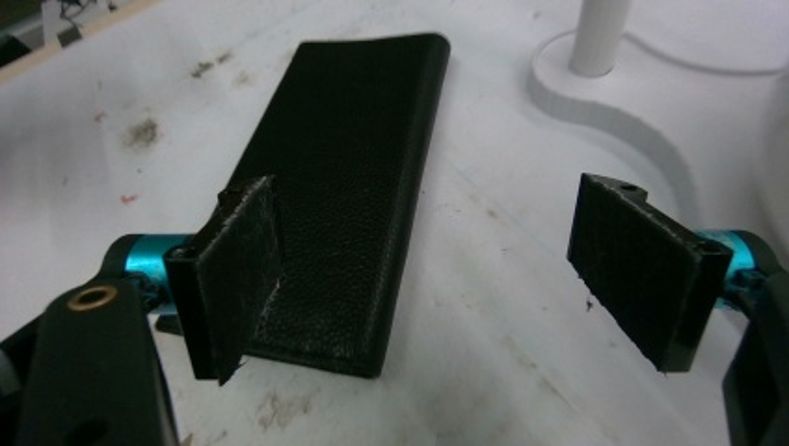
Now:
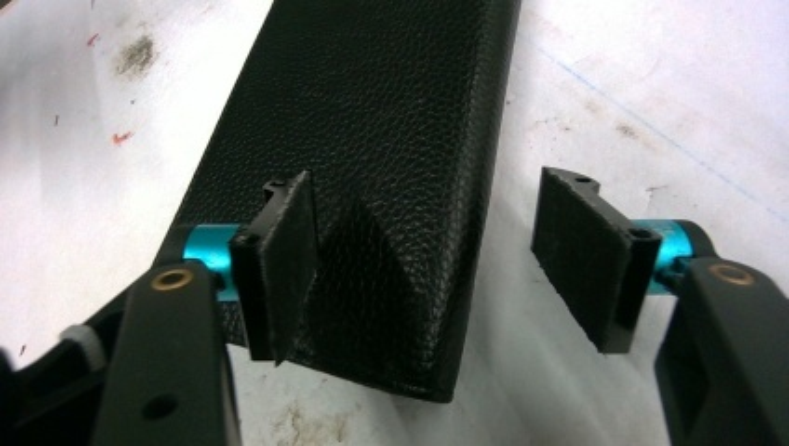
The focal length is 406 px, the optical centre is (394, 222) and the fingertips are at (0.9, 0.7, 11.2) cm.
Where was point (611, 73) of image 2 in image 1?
[485, 177]
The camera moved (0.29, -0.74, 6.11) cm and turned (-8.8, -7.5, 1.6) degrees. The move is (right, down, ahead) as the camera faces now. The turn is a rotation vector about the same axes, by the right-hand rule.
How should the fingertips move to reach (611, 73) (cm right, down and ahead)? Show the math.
Match in image 1: (485, 177)
Lens distortion: small
With the camera's turn undone = (485, 177) rotated by (8.8, 7.5, -1.6) degrees = (544, 106)
Parallax in x = 544 - 611 = -67 px
Pixels from centre = 544 - 394 = 150 px
Depth = (focal length · move right - pixels from centre · move ahead) / parallax = (406 · 0.29 - 150 · 6.11) / (-67) = (117.74 - 916.5) / (-67) = -798.76 / (-67) = 11.9 cm
Right of the camera = (x - centre x) · depth / focal length = (611 - 394) · 11.9 / 406 = 6.4 cm
Down from the camera = (y - centre y) · depth / focal length = (73 - 222) · 11.9 / 406 = -4.4 cm
Offset = (right, down, depth) - fingertips = (6.4, -4.4, 11.9) - (0.9, 0.7, 11.2) = (5.5, -5.1, 0.7) cm
Between the fingers? no
